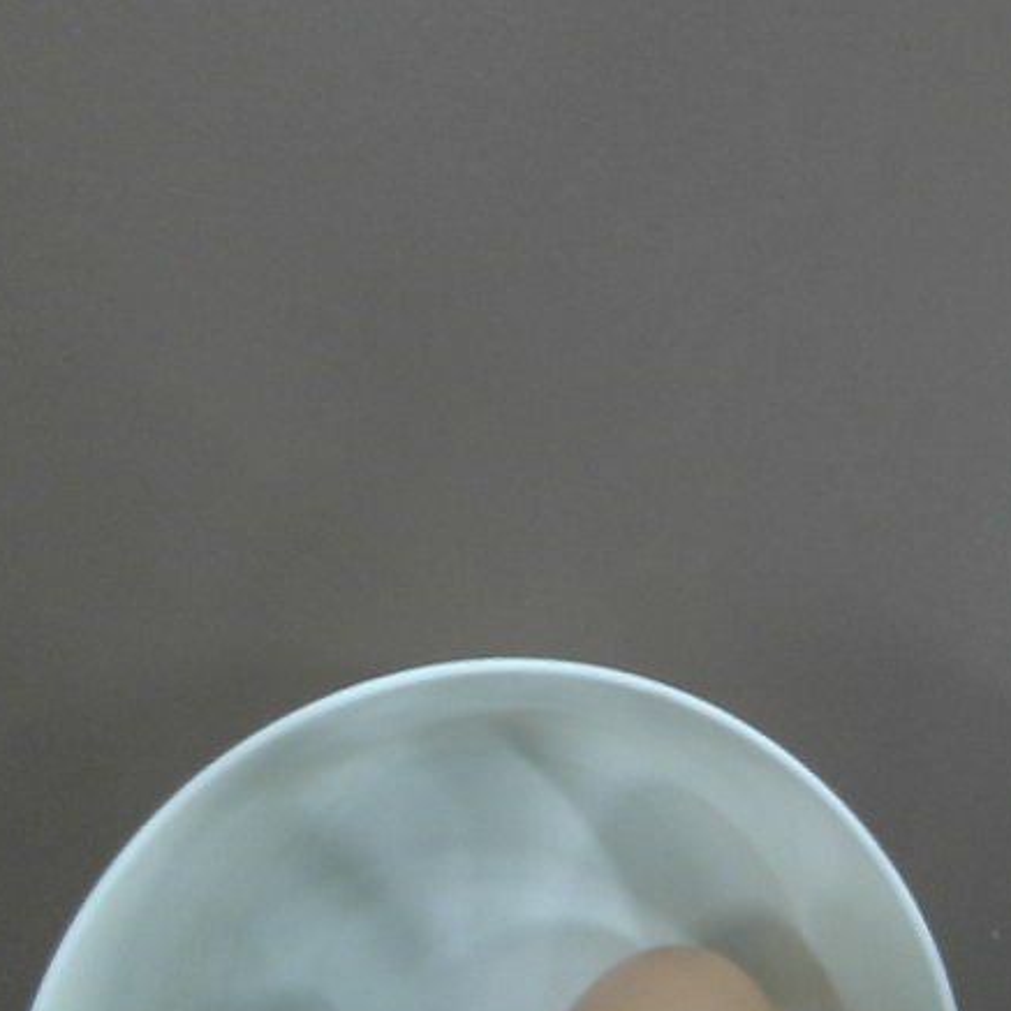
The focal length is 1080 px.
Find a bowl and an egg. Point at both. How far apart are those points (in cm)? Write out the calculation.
Bowl: pixel (419, 859), depth ≈ 17.2 cm
Egg: pixel (672, 1009), depth ≈ 16.0 cm
Difference across the image ≈ 4.3 cm
Depth difference = 17.2 - 16.0 = 1.2 cm
Distance = sqrt(difference across the image^2 + depth difference^2) = sqrt(4.3^2 + 1.2^2) = 4.5 cm
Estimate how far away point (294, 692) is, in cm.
17.7
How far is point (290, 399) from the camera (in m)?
0.181
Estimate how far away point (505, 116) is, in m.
0.190
